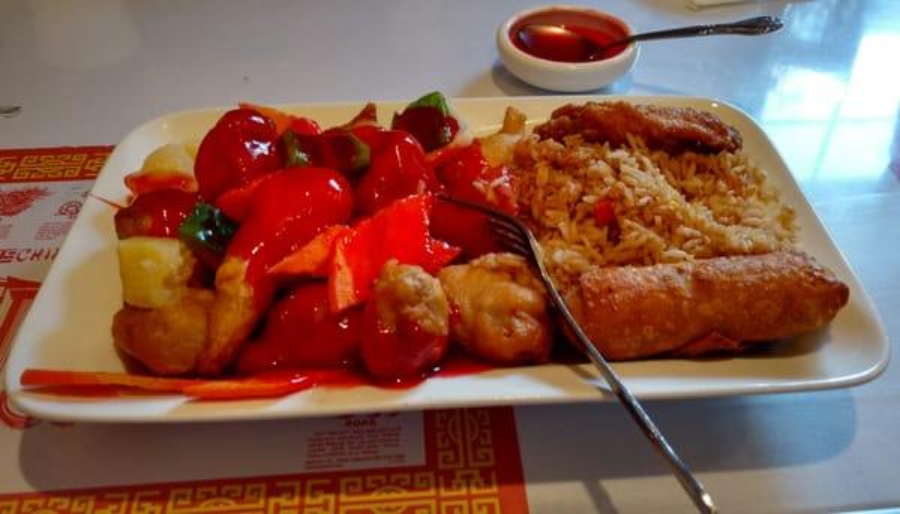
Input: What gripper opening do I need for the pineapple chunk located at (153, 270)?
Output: 31 mm.
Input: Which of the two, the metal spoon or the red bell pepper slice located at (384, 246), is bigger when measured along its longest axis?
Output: The metal spoon.
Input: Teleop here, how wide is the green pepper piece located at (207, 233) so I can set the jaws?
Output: 23 mm.
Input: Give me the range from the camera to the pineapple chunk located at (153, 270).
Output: 389 mm.
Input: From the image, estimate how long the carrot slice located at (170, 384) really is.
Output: 111 mm.
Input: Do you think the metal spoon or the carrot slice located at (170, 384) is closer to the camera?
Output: The carrot slice.
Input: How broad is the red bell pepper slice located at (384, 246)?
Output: 36 mm.
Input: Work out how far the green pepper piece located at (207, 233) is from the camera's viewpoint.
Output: 401 mm.
